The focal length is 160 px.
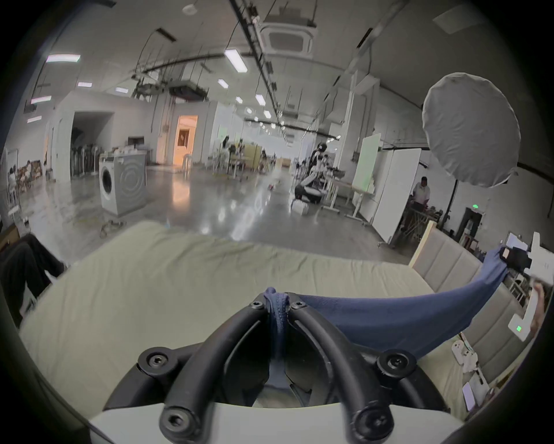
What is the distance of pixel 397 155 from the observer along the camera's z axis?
252.8 cm

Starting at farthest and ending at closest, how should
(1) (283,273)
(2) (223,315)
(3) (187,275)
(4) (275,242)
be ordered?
(4) (275,242)
(1) (283,273)
(3) (187,275)
(2) (223,315)

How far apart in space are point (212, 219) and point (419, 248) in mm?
2121

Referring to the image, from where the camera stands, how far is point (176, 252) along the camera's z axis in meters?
0.604

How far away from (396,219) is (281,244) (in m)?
2.050

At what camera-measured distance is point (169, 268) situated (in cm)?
51.4

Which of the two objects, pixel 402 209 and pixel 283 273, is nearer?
pixel 283 273

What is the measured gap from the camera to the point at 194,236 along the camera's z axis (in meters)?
0.742

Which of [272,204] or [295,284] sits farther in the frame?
[272,204]

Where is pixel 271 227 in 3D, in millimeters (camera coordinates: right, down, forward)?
(-77, 62, 2100)

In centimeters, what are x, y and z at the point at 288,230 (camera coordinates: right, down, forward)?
(15.1, 9.8, 213.6)

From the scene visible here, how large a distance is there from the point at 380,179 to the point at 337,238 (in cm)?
204.0

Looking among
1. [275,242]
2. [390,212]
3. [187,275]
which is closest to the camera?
[187,275]

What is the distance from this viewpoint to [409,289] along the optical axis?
0.670 m

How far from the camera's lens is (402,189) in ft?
7.366

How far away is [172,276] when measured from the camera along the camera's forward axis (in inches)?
19.14

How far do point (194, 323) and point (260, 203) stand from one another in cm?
253.1

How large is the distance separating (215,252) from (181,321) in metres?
0.348

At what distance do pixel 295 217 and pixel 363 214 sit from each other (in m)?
2.151

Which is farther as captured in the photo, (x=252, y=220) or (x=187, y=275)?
(x=252, y=220)

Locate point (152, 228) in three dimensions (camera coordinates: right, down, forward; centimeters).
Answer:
(-65.0, 3.0, 69.6)

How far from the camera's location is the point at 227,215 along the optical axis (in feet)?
6.986

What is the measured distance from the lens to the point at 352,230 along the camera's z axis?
266.5 cm
